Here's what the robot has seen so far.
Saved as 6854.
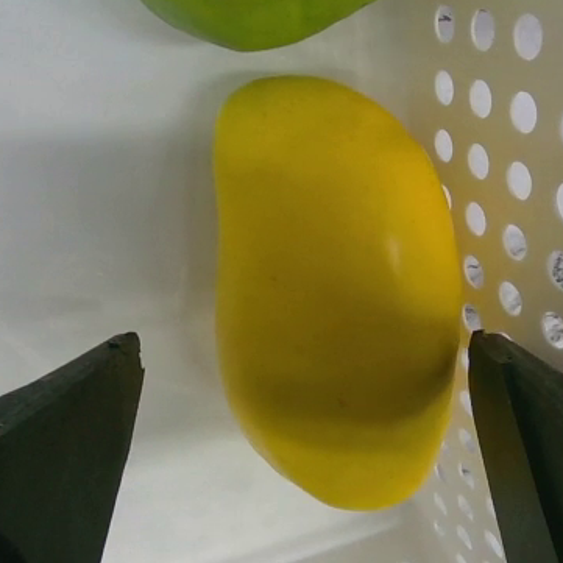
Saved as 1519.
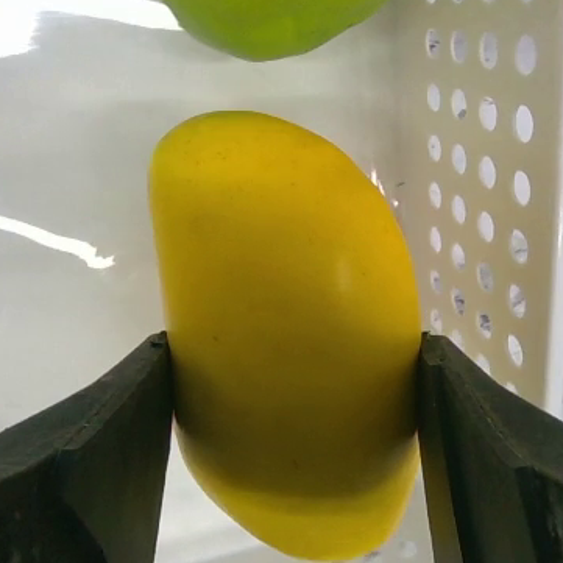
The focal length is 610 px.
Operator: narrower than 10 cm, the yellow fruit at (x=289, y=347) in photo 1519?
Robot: yep
